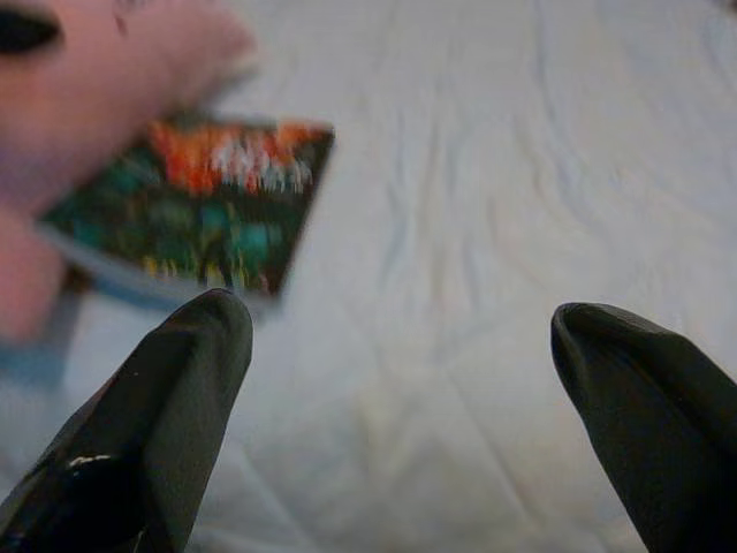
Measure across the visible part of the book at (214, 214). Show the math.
Actual size ≈ 14.5 cm
Endpoints: (62, 199), (305, 223)
Size in pixels = √((305 − 62)² + (223 − 199)²) = 244 px
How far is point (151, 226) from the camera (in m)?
0.29
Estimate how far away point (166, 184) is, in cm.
31.8
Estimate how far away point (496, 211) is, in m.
0.32
